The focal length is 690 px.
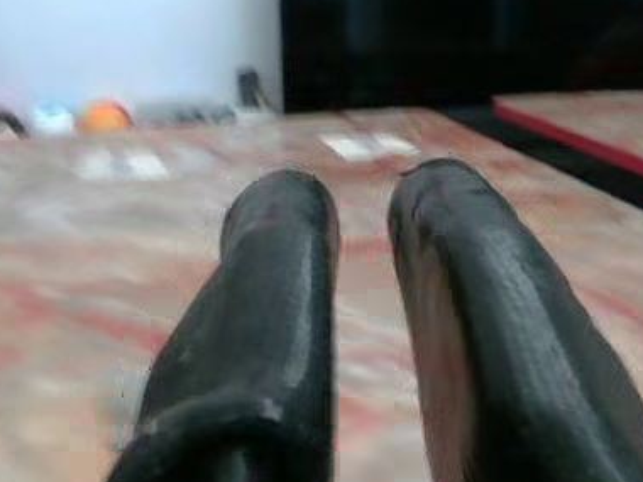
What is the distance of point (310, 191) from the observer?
9.3 cm

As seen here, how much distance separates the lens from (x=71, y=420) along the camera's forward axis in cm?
30.8

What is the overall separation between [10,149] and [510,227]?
84.5 cm

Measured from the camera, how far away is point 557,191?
617 millimetres

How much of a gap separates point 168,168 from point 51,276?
277 millimetres

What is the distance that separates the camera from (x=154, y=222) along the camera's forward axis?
553 mm

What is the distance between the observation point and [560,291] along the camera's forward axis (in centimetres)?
7.0

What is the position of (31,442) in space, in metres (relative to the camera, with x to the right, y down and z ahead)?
(-0.125, 0.087, 0.295)

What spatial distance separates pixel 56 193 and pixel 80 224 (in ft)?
0.333

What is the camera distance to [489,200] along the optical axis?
0.084 meters

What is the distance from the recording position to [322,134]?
846 millimetres

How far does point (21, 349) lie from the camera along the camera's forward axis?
0.369m

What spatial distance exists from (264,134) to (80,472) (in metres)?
0.619

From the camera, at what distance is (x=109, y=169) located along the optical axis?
71.3 cm

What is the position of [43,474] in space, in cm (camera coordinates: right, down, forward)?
(-11.2, 9.4, 27.5)

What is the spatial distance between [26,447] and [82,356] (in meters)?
0.076

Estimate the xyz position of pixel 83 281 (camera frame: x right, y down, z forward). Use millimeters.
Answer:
(-154, 27, 448)

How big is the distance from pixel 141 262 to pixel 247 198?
39.9 centimetres
